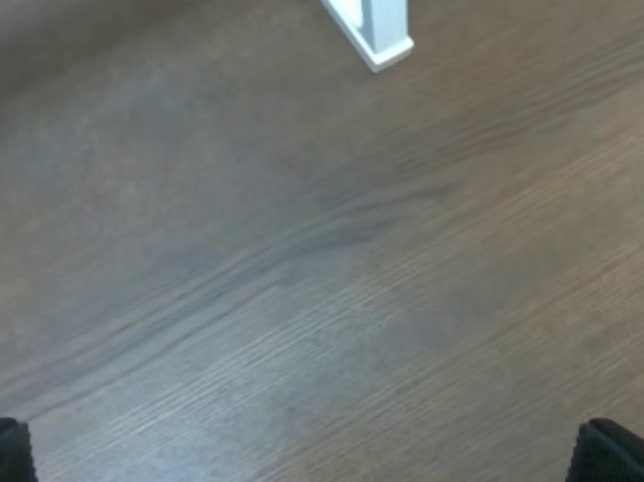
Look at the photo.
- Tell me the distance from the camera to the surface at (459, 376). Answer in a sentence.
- The z-distance from the camera to the surface at (459, 376) is 321 millimetres.
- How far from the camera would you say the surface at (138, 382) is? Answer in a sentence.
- The depth of the surface at (138, 382) is 319 millimetres.
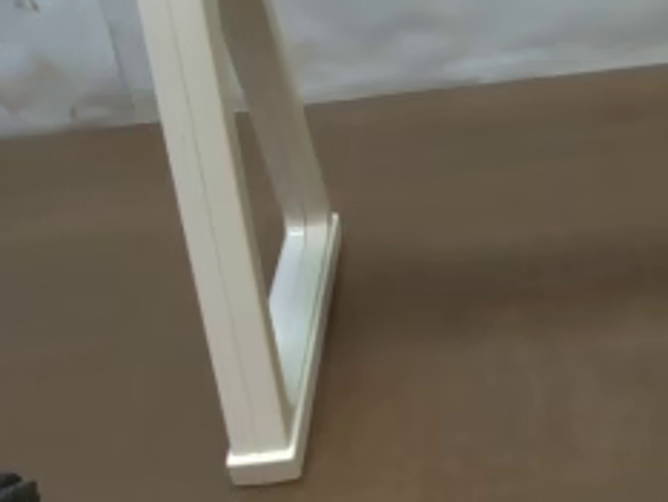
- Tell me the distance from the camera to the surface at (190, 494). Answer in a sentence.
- The z-distance from the camera to the surface at (190, 494) is 358 millimetres.
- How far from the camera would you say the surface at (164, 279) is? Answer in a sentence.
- The depth of the surface at (164, 279) is 484 millimetres.
